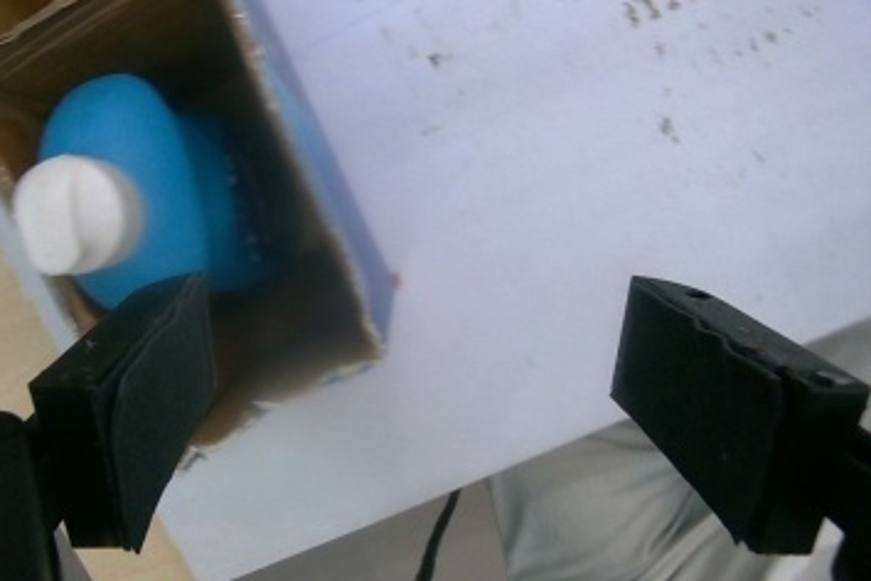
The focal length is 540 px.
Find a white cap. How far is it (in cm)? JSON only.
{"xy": [77, 205], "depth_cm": 14.0}
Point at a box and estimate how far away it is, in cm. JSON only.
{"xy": [15, 45], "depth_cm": 17.5}
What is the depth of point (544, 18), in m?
0.311
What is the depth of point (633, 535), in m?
0.472
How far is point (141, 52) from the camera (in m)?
0.218
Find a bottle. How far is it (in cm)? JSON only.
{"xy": [131, 215], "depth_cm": 15.2}
